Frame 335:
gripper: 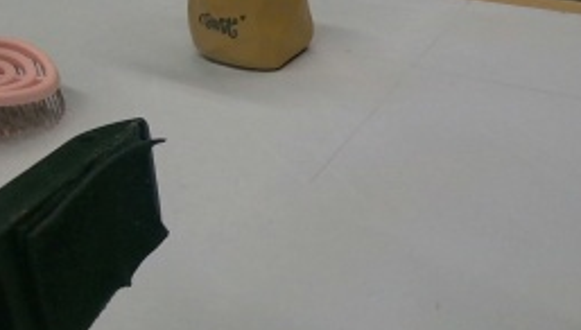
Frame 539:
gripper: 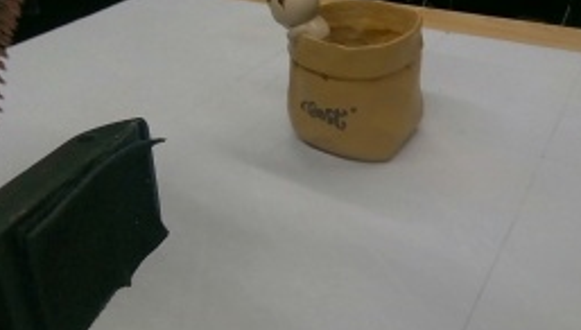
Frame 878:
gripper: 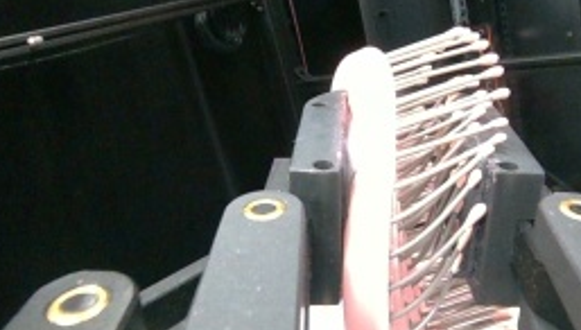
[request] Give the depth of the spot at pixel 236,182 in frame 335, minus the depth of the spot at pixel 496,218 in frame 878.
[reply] 16.1 centimeters
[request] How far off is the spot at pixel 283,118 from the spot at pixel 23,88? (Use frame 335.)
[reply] approx. 13.5 centimeters
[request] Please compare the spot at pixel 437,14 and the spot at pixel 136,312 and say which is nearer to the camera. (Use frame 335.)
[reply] the spot at pixel 136,312
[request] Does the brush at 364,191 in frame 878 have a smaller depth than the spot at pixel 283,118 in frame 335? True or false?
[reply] true
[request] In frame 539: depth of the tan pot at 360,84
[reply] approx. 25.8 centimeters
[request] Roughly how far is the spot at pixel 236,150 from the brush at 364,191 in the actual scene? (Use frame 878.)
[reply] approx. 147.5 centimeters
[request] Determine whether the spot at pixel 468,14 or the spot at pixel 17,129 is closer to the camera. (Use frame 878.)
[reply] the spot at pixel 17,129
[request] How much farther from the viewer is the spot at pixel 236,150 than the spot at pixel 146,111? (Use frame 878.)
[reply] approx. 20.6 centimeters
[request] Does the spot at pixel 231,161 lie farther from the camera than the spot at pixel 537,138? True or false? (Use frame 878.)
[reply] false
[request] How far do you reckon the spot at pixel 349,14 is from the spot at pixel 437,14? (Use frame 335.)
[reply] approx. 7.5 centimeters
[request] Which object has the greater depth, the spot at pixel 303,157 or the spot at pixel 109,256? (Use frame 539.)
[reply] the spot at pixel 303,157
